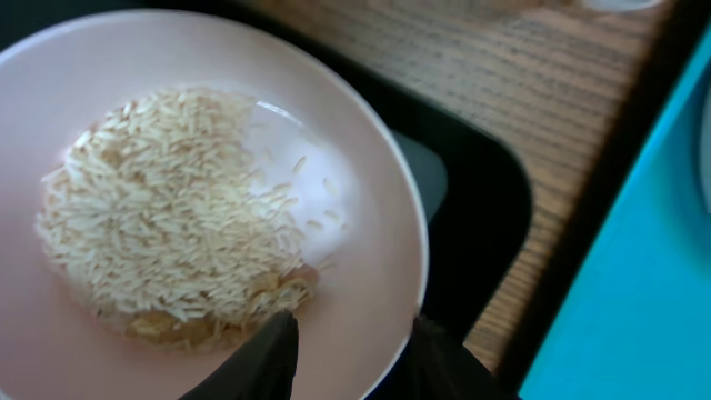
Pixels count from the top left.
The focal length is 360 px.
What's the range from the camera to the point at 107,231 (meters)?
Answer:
0.120 m
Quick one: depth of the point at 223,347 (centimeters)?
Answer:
12.8 cm
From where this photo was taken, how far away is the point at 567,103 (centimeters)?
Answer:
13.7 cm
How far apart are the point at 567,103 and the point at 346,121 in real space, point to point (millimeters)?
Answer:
90 mm
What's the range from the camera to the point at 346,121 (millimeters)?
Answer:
107 mm
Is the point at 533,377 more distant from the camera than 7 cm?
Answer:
yes
